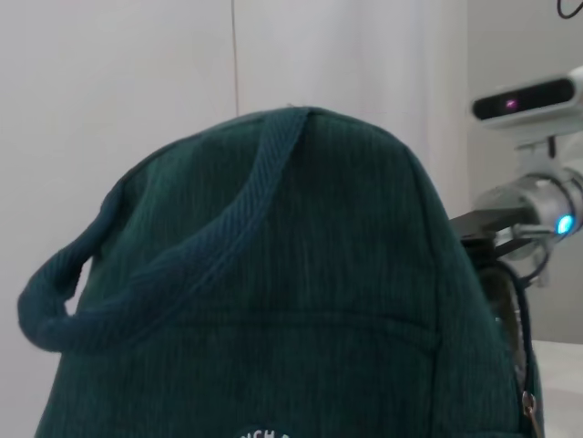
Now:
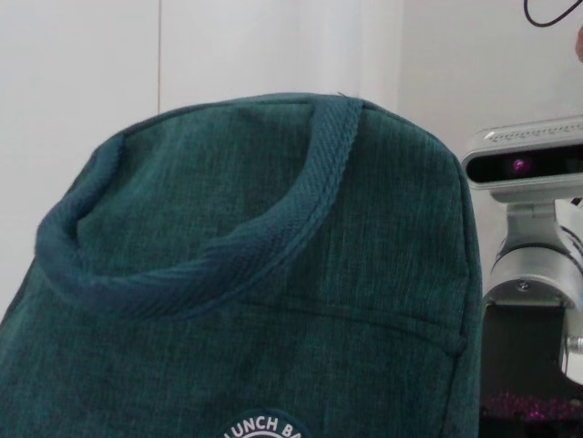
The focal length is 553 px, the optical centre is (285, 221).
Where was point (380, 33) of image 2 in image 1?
[446, 48]
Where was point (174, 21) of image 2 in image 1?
[249, 62]
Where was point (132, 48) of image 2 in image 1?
[215, 91]
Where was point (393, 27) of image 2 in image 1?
[459, 42]
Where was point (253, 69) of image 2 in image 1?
[323, 98]
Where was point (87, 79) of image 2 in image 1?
[179, 122]
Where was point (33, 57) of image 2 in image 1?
[134, 108]
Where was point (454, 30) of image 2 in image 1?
[523, 38]
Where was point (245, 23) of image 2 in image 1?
[313, 56]
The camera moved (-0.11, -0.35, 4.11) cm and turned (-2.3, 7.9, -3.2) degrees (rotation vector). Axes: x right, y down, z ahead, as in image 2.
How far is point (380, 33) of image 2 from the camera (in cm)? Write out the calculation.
Match in image 1: (446, 48)
Lens distortion: small
Corrected for the turn = (446, 48) rotated by (2.3, -7.9, 3.2) degrees = (377, 36)
Parallax in x = 377 − 380 = -3 px, too small to triangulate
Estimated depth ≈ 133.4 cm
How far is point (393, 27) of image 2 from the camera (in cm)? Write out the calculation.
Match in image 1: (459, 42)
Lens distortion: small
Corrected for the turn = (459, 42) rotated by (2.3, -7.9, 3.2) degrees = (390, 31)
Parallax in y = 31 − 27 = 4 px, too small to triangulate
Estimated depth ≈ 143.3 cm
